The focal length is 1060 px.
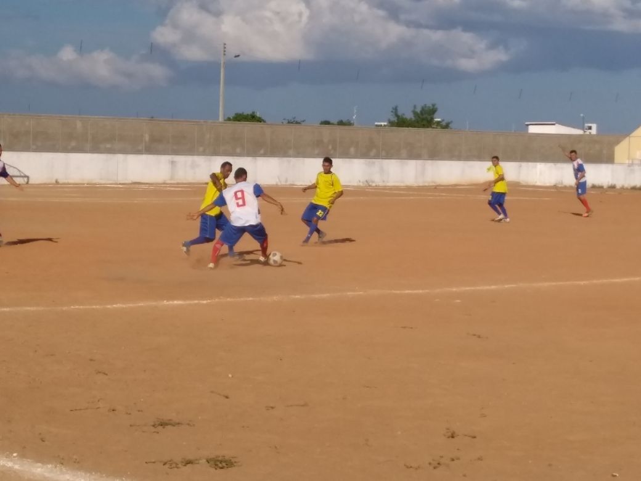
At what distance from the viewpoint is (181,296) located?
12.7m

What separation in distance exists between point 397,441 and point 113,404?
211 cm

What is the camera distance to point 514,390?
26.6 feet

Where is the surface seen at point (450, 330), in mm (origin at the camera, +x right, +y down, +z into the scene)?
(1325, 912, 10727)

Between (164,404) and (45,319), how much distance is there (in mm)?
3781

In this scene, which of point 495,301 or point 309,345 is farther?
point 495,301

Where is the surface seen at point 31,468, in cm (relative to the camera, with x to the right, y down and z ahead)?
(-162, 128, 591)

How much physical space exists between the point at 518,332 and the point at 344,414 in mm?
3840

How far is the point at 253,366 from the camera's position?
878 centimetres

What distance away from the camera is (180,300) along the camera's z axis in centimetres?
1237

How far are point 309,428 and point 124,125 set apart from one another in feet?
135

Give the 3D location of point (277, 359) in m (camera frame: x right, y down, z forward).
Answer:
(-0.37, 1.03, 9.08)

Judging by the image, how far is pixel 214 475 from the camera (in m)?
5.92

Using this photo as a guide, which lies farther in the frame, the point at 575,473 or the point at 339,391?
the point at 339,391

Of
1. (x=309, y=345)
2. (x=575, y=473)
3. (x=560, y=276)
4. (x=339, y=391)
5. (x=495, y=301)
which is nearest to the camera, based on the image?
(x=575, y=473)

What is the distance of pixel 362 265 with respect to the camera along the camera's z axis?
1648 centimetres

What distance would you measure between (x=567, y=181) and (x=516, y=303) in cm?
3941

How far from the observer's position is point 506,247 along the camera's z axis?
779 inches

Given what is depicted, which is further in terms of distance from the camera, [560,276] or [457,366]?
[560,276]

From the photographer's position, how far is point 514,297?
43.4ft

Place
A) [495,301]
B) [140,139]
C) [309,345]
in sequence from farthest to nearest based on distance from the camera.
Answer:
1. [140,139]
2. [495,301]
3. [309,345]

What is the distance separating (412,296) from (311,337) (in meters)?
3.21

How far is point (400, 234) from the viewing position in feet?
72.7
